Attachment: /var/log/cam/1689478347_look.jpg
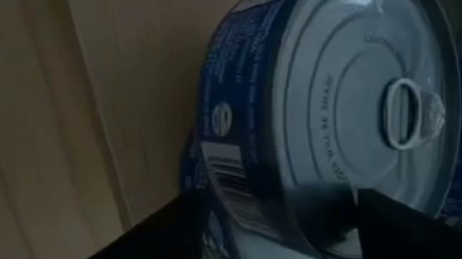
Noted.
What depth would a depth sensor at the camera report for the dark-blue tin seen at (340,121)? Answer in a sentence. The camera is separated from the dark-blue tin seen at (340,121) by 4.1 inches.
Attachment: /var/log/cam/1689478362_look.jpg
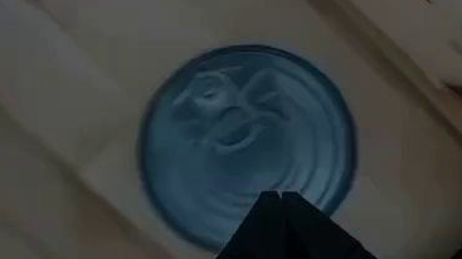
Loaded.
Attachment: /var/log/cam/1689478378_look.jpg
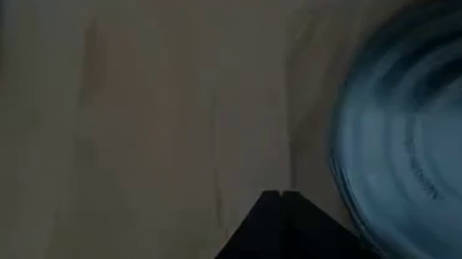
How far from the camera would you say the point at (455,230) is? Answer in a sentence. Along the camera's viewing axis, the point at (455,230) is 4.3 inches out.
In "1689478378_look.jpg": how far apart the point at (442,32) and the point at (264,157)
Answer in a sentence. The distance separating the point at (442,32) and the point at (264,157) is roughly 2.8 inches.
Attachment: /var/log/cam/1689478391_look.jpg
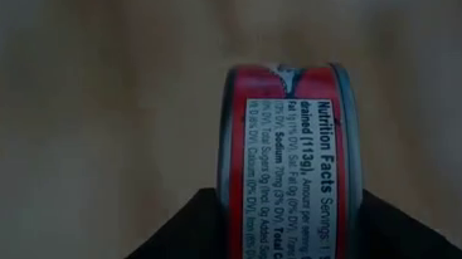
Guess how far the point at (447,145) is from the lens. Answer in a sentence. Measured from the camera, the point at (447,145) is 13.4 inches away.
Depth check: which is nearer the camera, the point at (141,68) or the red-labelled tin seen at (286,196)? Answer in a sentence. Of the red-labelled tin seen at (286,196) and the point at (141,68), the one nearer the lens is the red-labelled tin seen at (286,196).
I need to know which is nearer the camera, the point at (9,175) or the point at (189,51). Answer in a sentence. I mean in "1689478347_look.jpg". Of the point at (9,175) and the point at (189,51), nearest the camera position is the point at (189,51).
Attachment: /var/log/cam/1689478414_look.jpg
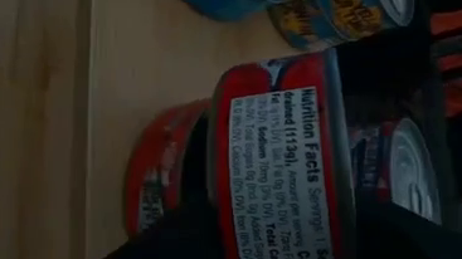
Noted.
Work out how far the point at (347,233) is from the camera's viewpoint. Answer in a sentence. The point at (347,233) has a depth from the camera of 3.4 inches.
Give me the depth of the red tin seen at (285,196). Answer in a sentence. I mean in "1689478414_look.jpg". The estimated depth of the red tin seen at (285,196) from the camera is 3.4 inches.
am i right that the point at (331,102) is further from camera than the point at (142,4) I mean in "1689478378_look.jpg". nope
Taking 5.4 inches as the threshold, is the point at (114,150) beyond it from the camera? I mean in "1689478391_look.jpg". yep
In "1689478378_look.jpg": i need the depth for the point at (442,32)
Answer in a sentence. Along the camera's viewing axis, the point at (442,32) is 4.7 inches out.
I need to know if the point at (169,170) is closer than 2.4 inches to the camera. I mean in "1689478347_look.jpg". nope
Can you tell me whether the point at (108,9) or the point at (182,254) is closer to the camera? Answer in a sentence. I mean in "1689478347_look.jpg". Between the point at (108,9) and the point at (182,254), the one more in the foreground is the point at (182,254).
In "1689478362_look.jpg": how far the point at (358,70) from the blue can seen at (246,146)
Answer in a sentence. The distance of the point at (358,70) from the blue can seen at (246,146) is about 2.5 inches.
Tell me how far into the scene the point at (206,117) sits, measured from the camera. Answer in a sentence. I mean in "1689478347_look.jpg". As far as I can tell, the point at (206,117) is 4.3 inches from the camera.
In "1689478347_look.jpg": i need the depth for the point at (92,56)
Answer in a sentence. The z-distance from the camera to the point at (92,56) is 5.1 inches.
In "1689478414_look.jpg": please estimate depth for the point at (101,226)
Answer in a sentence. The range from the camera to the point at (101,226) is 5.7 inches.
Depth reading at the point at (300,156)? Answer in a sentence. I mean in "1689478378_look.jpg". In camera coordinates, the point at (300,156) has a depth of 5.7 inches.
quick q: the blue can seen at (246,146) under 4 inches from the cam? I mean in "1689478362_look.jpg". nope
